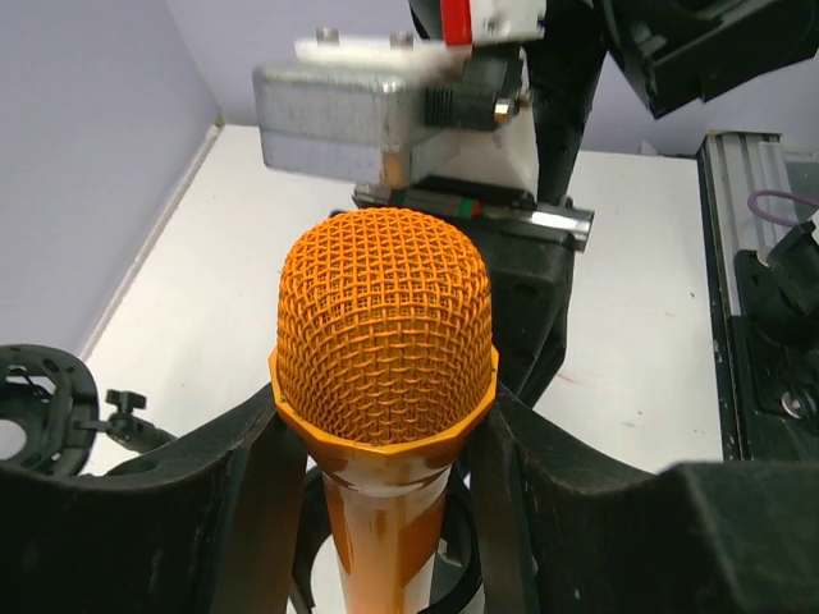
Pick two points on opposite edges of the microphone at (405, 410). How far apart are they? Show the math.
True size ≈ 4.3 cm
Edge pixels: (278, 410), (486, 410)
Size in pixels = 486 - 278 = 208 px
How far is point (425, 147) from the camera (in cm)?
11.1
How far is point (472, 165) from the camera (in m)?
0.145
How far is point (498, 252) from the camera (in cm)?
15.3
